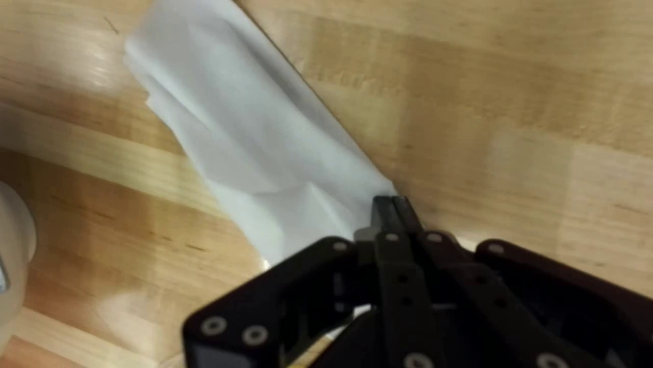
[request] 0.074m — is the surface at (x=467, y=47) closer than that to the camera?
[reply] no
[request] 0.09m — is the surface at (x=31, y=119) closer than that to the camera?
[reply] no
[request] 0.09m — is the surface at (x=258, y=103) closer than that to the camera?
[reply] no
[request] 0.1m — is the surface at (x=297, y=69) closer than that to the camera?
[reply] no
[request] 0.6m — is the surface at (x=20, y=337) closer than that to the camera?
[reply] yes
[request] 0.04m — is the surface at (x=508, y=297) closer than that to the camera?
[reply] no
